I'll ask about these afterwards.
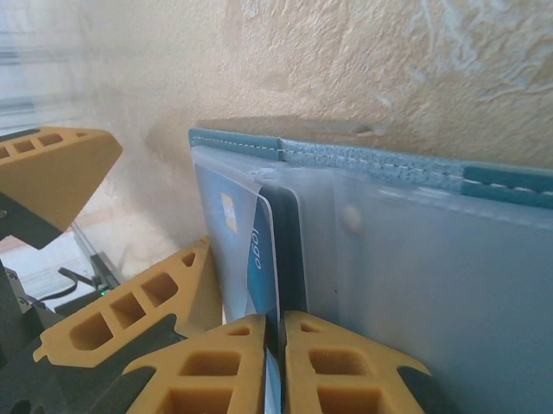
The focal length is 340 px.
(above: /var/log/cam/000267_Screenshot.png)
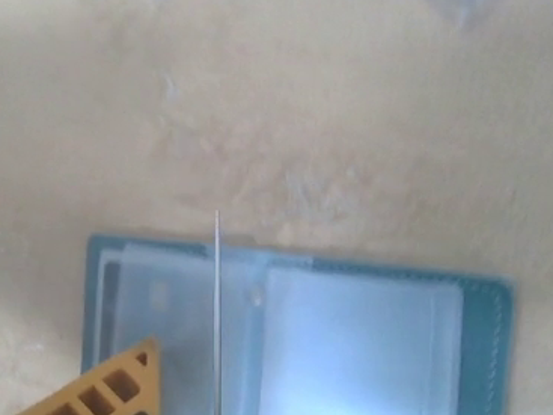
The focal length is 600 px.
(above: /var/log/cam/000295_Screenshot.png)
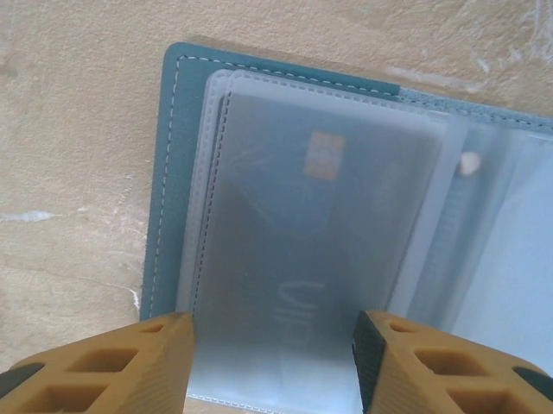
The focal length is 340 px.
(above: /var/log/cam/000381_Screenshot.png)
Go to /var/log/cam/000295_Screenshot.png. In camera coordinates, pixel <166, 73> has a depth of 227 millimeters.
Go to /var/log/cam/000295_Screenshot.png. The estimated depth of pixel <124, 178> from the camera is 235 millimeters.
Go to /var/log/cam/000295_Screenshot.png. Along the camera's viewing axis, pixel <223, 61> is 214 millimeters out.
